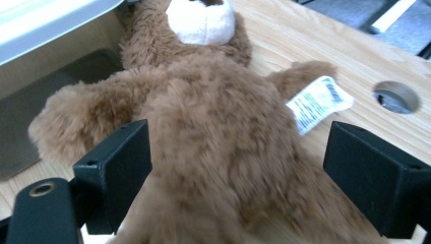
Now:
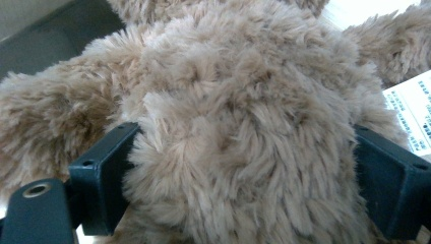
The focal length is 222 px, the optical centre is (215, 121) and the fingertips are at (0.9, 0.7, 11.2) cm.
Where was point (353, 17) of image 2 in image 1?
[264, 72]
